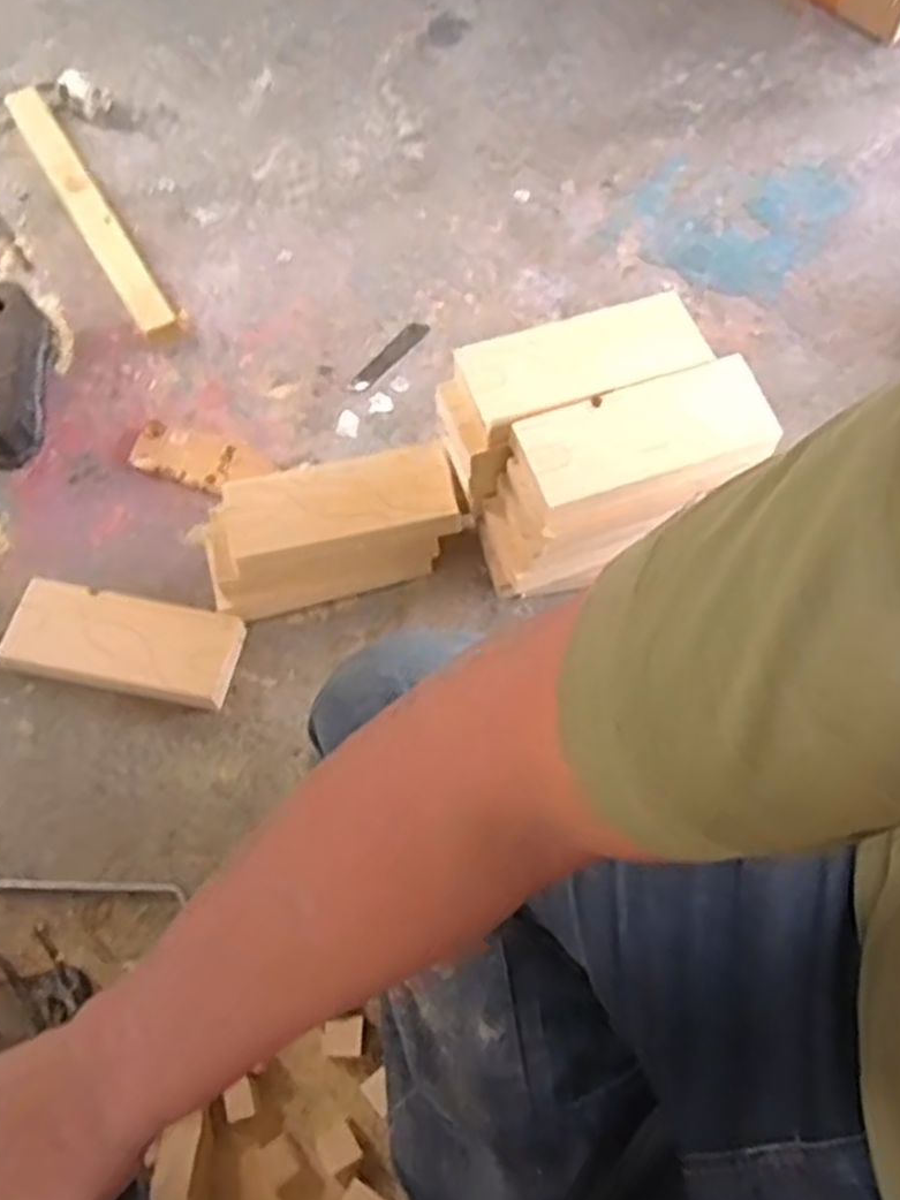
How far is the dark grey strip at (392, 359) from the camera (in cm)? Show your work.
Opposite edges: (353, 392), (424, 323)
Actual size ≈ 9.3 cm
Apparent size = √((424 − 353)² + (392 − 323)²) = 99 px
Focal length ≈ 910 px
Depth = focal length × actual size / apparent size = 910 × 9.3 / 99 = 85.5 cm
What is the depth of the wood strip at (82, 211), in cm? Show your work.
Opposite edges: (17, 90), (164, 335)
Actual size ≈ 28.2 cm
Apparent size = √((164 − 17)² + (335 − 90)²) = 286 px
Depth = focal length × actual size / apparent size = 910 × 28.2 / 286 = 89.7 cm
